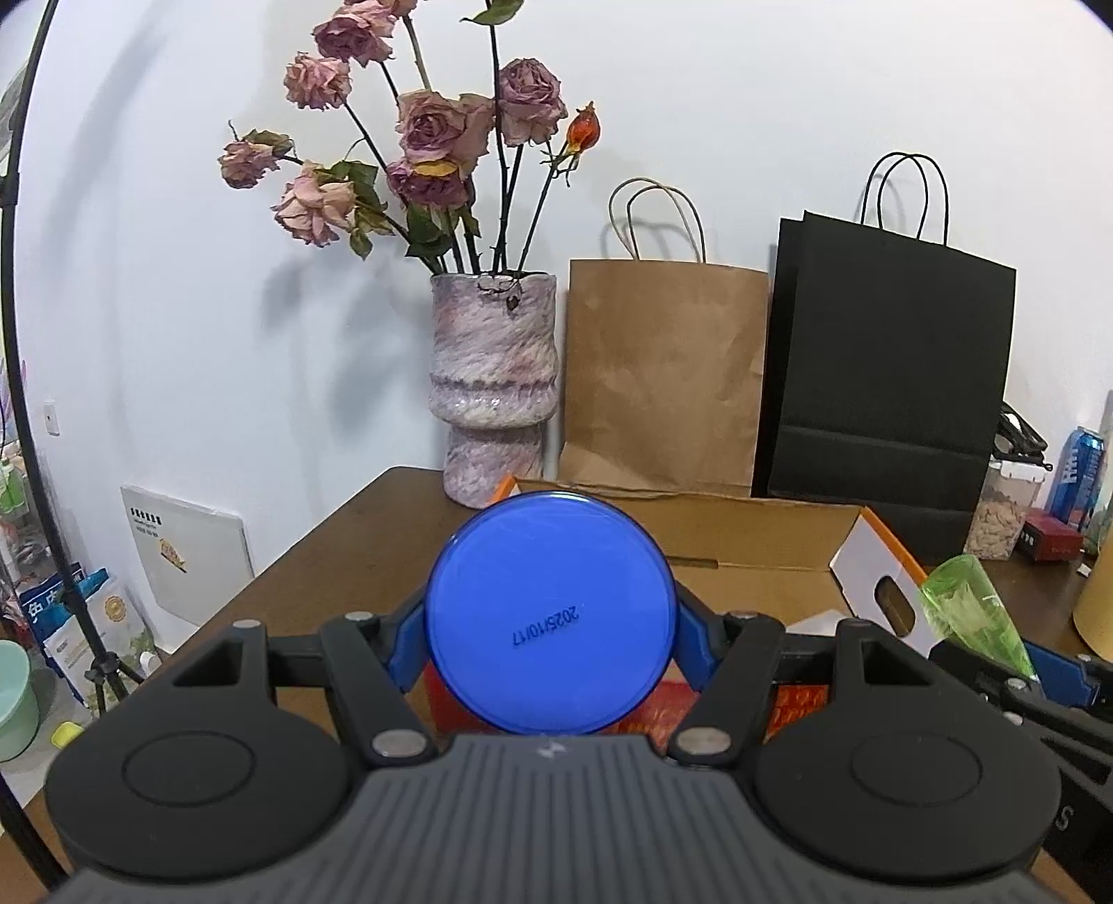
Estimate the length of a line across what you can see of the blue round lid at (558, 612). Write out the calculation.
Actual size ≈ 6.1 cm
Edges: (426, 612), (675, 612)
Size in pixels = 675 − 426 = 249 px
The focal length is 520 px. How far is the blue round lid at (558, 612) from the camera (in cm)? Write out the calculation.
Distance = focal length × actual size ÷ size in pixels = 520 × 6.1 ÷ 249 = 12.7 cm
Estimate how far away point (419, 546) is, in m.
0.462
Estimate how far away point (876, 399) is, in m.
0.416
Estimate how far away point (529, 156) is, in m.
0.505
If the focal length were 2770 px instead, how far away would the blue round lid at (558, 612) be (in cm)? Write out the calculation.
Distance = focal length × actual size ÷ size in pixels = 2770 × 6.1 ÷ 249 = 67.9 cm
